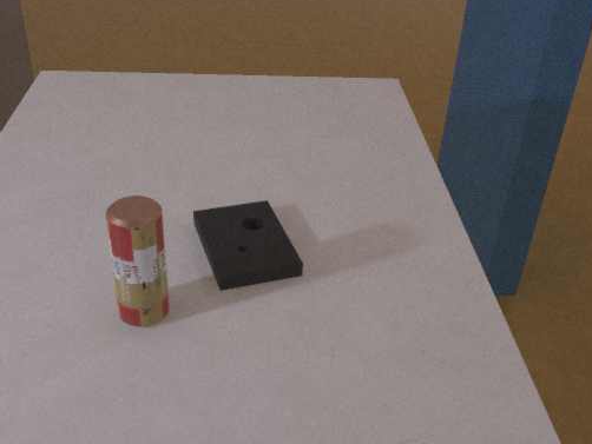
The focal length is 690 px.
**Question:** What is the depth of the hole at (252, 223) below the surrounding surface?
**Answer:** 0.6 inches.

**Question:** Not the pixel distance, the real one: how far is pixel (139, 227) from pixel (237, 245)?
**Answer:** 7.3 inches.

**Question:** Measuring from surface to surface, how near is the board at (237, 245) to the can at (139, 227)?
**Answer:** 2.4 inches.

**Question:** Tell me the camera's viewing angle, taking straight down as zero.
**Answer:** 56 deg.

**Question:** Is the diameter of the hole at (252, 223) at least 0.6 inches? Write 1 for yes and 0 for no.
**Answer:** 1

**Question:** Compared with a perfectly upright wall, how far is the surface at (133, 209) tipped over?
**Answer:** 90 deg.

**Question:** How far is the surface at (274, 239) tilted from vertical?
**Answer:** 90 deg.

